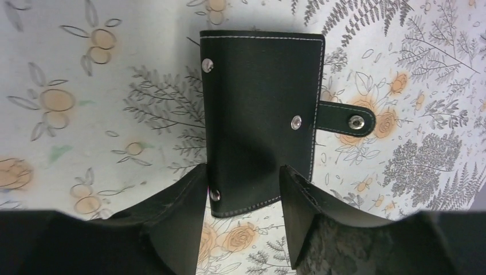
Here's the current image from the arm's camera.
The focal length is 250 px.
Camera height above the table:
0.144 m
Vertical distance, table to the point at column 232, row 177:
0.028 m
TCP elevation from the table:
0.026 m
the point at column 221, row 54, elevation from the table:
0.025 m
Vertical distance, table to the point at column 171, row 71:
0.000 m
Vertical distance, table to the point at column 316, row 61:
0.024 m
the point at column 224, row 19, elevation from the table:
0.000 m
